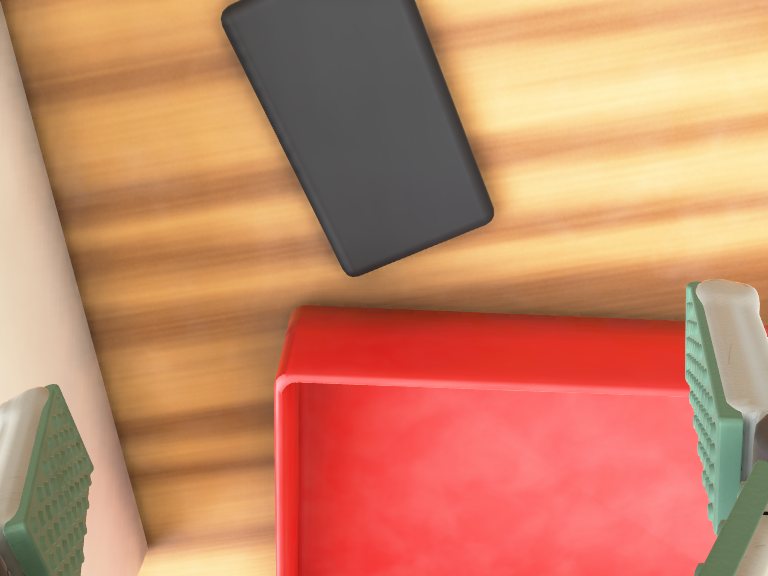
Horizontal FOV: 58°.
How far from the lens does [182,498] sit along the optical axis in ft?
1.683

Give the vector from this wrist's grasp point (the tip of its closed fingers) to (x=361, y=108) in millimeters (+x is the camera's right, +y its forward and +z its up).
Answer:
(-10, 224, 120)

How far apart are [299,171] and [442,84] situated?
0.308 feet

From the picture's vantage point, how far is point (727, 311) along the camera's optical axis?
13.3cm

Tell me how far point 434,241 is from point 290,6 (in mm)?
153

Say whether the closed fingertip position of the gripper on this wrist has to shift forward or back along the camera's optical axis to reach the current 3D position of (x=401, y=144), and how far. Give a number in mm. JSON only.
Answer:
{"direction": "forward", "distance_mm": 232}

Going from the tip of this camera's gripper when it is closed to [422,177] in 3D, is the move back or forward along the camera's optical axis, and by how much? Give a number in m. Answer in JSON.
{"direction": "forward", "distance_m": 0.240}

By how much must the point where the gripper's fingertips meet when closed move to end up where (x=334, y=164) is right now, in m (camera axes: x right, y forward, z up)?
(-0.026, 0.236, 0.091)

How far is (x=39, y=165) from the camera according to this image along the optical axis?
1.305ft

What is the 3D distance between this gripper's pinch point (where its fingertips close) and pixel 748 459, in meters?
0.077

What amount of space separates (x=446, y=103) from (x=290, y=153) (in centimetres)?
9.2

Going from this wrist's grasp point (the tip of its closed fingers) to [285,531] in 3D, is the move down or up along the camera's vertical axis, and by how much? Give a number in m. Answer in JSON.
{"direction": "down", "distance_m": 0.125}

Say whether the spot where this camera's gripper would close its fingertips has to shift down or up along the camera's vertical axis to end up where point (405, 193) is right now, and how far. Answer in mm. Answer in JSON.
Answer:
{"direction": "up", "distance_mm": 76}

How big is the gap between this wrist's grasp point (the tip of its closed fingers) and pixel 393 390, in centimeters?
31.8

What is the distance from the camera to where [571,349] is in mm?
409

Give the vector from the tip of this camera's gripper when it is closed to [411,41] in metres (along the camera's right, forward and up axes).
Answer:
(0.017, 0.210, 0.152)

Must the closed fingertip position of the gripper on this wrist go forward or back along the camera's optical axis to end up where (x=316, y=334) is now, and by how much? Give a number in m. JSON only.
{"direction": "forward", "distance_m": 0.252}

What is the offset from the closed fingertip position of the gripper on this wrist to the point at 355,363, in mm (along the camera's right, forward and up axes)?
(-13, 223, -21)

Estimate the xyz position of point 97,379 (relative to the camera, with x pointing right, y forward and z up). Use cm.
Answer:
(-19.0, 45.6, -6.1)

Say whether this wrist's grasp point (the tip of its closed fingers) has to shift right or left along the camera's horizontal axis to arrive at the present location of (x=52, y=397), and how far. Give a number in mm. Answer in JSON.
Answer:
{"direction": "left", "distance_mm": 70}
